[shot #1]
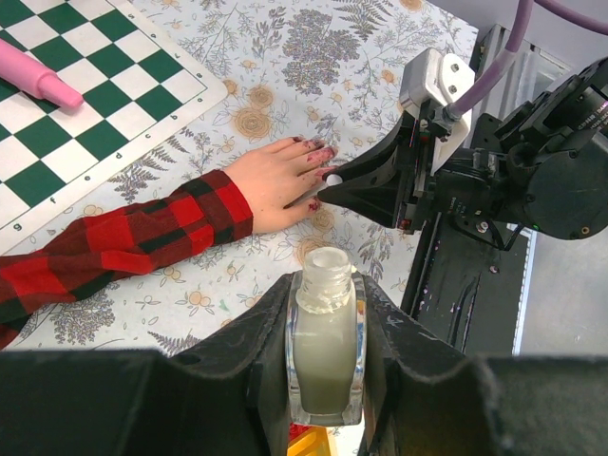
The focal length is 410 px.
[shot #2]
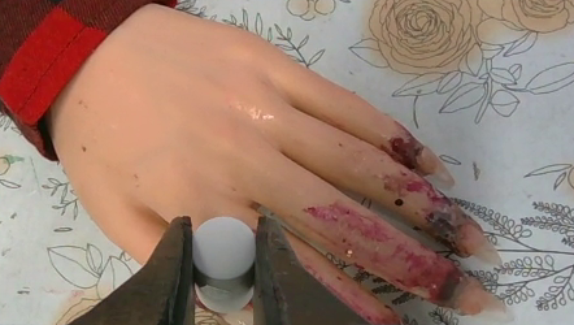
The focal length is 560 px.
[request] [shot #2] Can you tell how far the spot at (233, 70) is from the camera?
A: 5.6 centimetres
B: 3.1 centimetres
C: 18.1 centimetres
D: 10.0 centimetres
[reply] C
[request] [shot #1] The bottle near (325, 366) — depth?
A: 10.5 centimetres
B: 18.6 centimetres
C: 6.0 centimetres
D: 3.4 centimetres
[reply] A
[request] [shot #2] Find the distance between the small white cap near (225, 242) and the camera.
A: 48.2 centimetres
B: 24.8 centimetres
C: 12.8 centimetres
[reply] C
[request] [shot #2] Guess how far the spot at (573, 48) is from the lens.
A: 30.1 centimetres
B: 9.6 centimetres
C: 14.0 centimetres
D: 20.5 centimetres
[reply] D
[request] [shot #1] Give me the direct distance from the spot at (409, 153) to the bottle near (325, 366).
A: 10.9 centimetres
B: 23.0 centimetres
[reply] B
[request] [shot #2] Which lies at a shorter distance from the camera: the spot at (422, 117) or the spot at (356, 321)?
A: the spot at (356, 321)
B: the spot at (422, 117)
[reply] A
